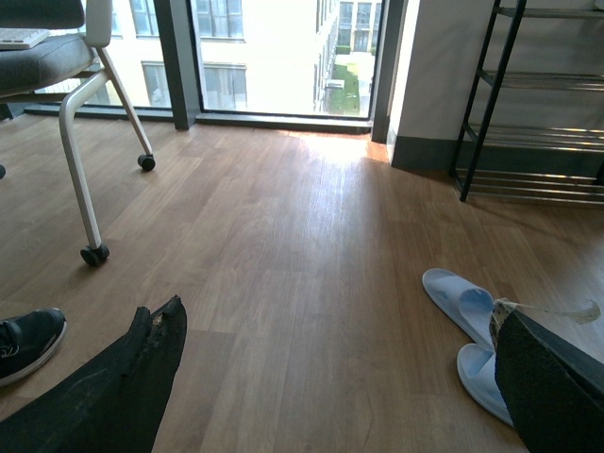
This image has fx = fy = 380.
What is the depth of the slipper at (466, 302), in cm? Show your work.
Real size ≈ 9.2 cm
Edge pixels: (451, 318), (481, 287)
Size in the image = √((481 − 451)² + (318 − 287)²) = 43 px
Distance from the camera = focal length × real size / size in the image = 380 × 9.2 / 43 = 81.3 cm
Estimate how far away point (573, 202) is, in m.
1.18
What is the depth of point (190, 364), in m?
0.66
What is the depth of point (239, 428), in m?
0.58
